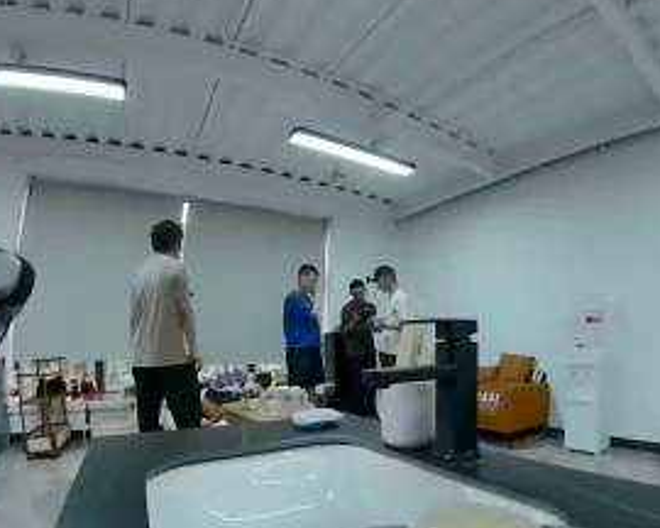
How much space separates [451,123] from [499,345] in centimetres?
222.3

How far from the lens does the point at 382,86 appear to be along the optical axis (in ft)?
9.49

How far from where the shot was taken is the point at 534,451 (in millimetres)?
2301

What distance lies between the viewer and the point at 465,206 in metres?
4.20

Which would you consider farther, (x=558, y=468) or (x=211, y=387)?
(x=211, y=387)

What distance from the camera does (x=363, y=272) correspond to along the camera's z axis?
5029 millimetres

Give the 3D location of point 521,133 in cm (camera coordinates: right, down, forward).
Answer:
(167.9, -130.5, 313.6)

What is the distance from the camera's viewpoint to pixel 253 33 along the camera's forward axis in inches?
97.36

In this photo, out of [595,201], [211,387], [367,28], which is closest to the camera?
[367,28]

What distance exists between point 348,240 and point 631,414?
3894 millimetres

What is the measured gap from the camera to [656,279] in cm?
210.4

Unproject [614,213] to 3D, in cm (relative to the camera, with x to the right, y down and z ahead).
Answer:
(231.7, -54.7, 252.7)

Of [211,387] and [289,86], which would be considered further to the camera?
[211,387]

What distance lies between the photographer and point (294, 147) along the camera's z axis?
13.344 ft

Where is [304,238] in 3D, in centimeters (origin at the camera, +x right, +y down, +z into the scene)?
(-33.3, -33.2, 507.7)

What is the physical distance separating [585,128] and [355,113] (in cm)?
197.6

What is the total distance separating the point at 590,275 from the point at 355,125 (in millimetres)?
2358

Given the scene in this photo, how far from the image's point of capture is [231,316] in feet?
15.17

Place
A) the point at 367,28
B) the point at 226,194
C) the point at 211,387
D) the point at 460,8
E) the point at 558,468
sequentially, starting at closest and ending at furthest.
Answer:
1. the point at 558,468
2. the point at 460,8
3. the point at 367,28
4. the point at 211,387
5. the point at 226,194

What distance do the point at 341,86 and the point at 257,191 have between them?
77.92 inches

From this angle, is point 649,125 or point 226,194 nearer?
point 649,125

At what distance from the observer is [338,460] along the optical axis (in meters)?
0.52

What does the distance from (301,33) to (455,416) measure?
8.806 feet
